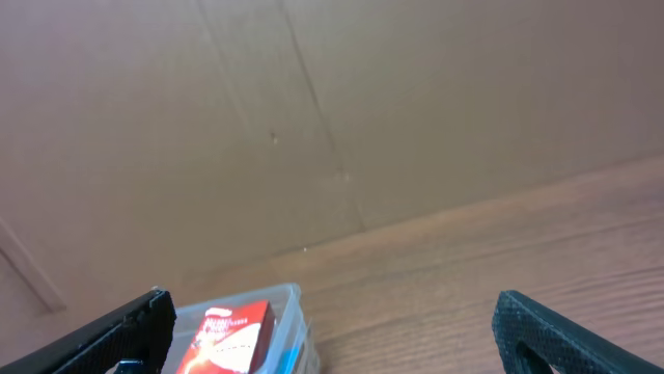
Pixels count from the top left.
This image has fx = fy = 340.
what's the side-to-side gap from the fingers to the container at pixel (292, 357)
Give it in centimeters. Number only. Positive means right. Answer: -3.6
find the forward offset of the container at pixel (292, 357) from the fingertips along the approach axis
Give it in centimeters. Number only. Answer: 14.9
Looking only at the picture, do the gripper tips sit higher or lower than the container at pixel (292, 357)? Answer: higher
